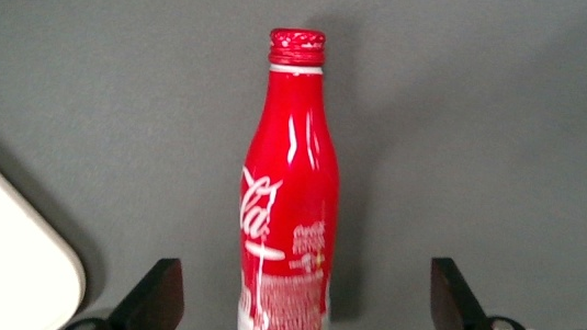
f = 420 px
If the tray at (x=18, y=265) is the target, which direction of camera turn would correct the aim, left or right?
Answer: Left
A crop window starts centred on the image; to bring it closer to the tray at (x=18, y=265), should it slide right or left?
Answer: Left
